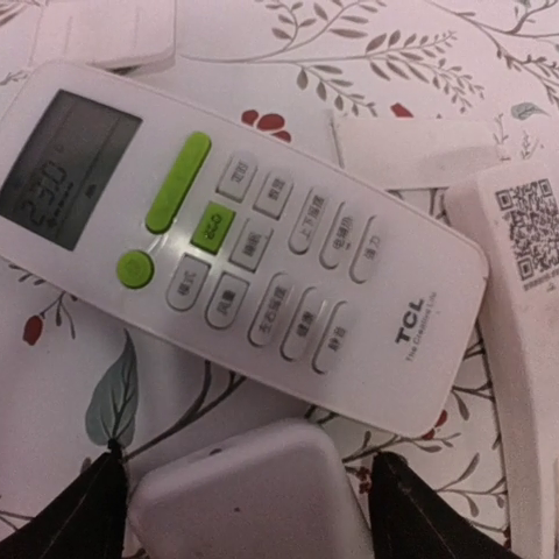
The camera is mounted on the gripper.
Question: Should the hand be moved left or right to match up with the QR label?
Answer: Right

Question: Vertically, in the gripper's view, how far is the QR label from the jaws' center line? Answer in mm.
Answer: 65 mm up

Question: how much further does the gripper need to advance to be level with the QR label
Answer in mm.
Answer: 29 mm

